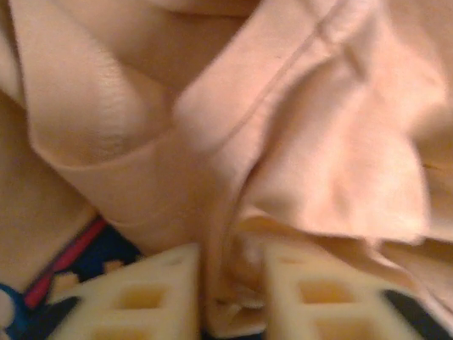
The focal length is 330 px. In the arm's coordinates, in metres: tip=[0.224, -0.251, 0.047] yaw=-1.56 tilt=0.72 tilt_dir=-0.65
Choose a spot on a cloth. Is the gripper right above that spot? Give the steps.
Cloth: pixel (226, 91)
Going straight down, the gripper lands at: (231, 257)
Error right in the picture ≈ -0.006 m
Error up in the picture ≈ 0.045 m
Picture right, in the arm's axes = (cos(yaw), sin(yaw)) = (cos(-1.56), sin(-1.56)) = (0.011, -1.000)
Picture up, in the arm's axes = (-sin(yaw), cos(yaw)) = (1.000, 0.011)
Move = error right × picture right + error up × picture up = -0.006 × (0.011, -1.000) + 0.045 × (1.000, 0.011) = (0.045, 0.006) m
Target = tip + move = (0.224, -0.251) + (0.045, 0.006) = (0.269, -0.245) m
Length of the move = √(0.045² + 0.006²) = 0.045 m
Lined up (within 0.02 m)? 0.045 ≥ 0.02, so no
